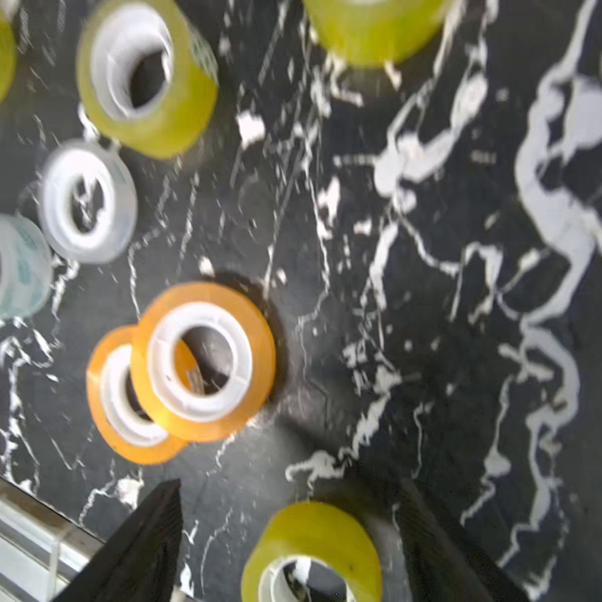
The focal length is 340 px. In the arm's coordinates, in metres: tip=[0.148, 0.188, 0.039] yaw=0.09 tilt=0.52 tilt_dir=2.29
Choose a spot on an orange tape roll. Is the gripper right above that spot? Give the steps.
Orange tape roll: pixel (203, 419)
Going straight down, the gripper lands at: (320, 447)
Error right in the image: about -0.040 m
Error up in the image: about 0.011 m
Image right, in the arm's axes = (cos(yaw), sin(yaw)) = (cos(0.09), sin(0.09)) = (0.996, 0.090)
Image up, in the arm's axes = (-sin(yaw), cos(yaw)) = (-0.090, 0.996)
Move = error right * image right + error up * image up = -0.040 * (0.996, 0.090) + 0.011 * (-0.090, 0.996) = (-0.041, 0.007) m
New position = tip + move = (0.148, 0.188) + (-0.041, 0.007) = (0.107, 0.195) m
Distance to move = sqrt((-0.041)^2 + 0.007^2) = 0.042 m
Lined up (within 0.02 m)? 0.042 >= 0.02, so no
